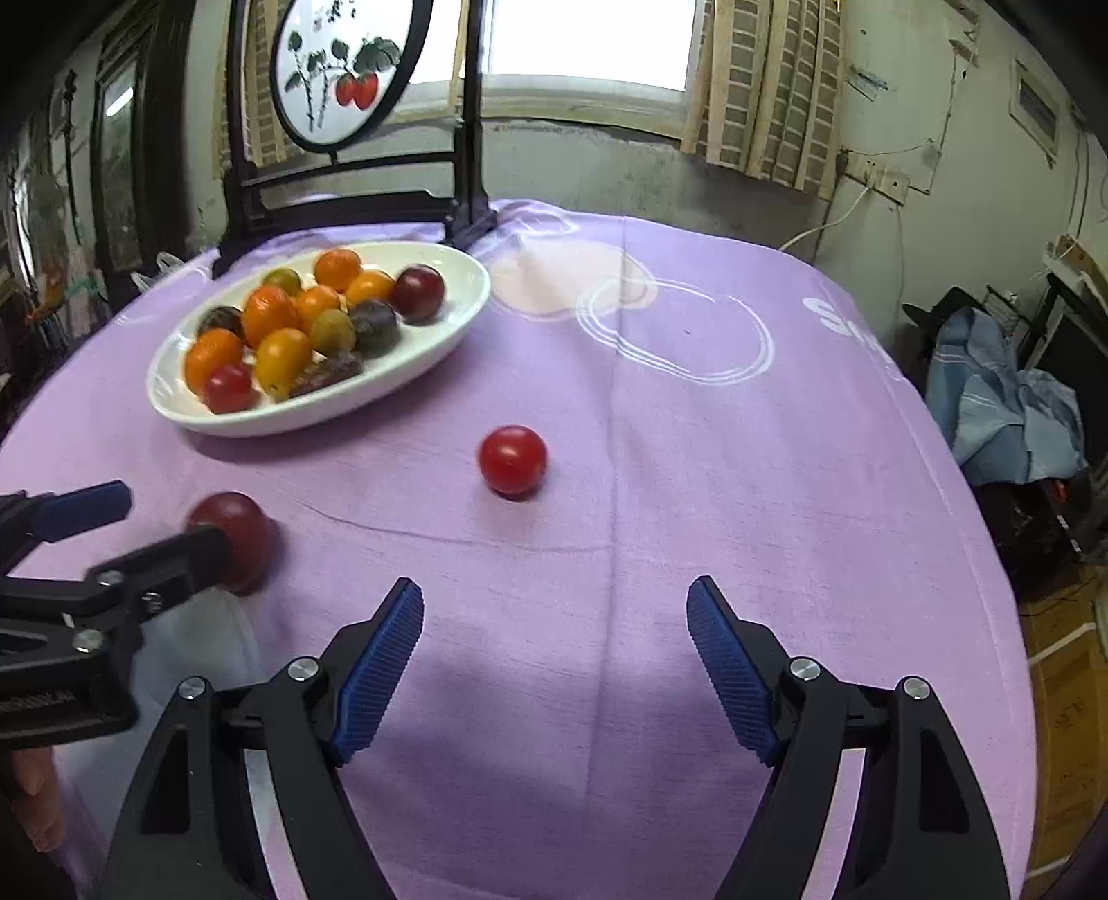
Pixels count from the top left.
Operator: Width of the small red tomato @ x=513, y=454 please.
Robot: 29 mm.
